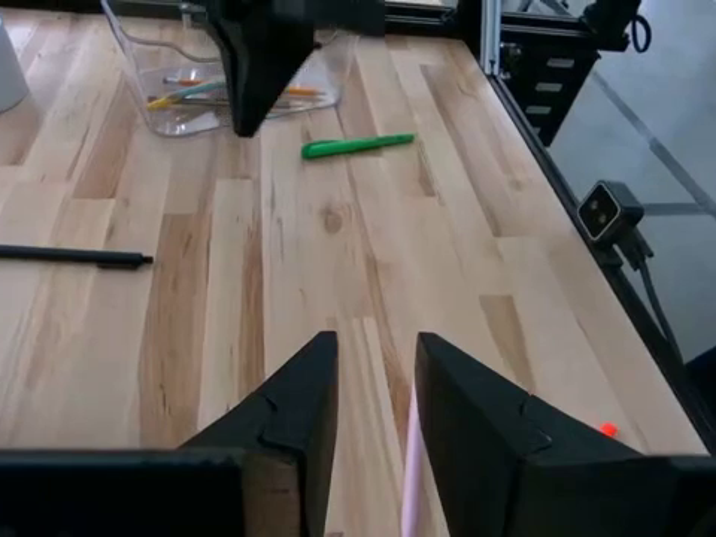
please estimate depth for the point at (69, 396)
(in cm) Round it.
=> 31 centimetres.
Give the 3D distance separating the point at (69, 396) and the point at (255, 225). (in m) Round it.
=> 0.20 metres.
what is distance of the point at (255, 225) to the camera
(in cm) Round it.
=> 44 centimetres.
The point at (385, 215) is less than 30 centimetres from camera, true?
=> No.
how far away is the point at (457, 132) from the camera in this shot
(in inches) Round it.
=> 23 inches.
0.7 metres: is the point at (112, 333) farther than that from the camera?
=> No.
